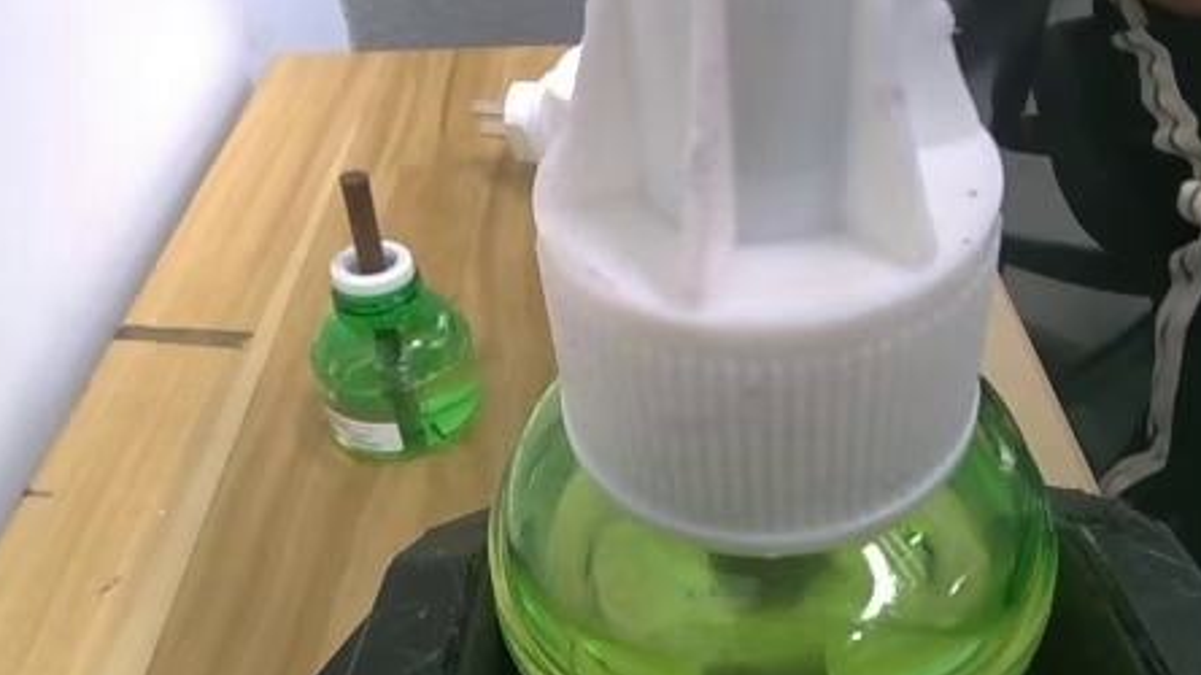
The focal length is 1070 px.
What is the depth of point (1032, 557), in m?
0.077
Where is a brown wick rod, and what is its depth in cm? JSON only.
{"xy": [360, 203], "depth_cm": 26.4}
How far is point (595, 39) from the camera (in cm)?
6.0
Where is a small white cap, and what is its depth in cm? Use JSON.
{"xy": [360, 284], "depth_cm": 27.3}
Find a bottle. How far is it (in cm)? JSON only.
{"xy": [395, 357], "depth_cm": 28.3}
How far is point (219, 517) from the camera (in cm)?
27.5
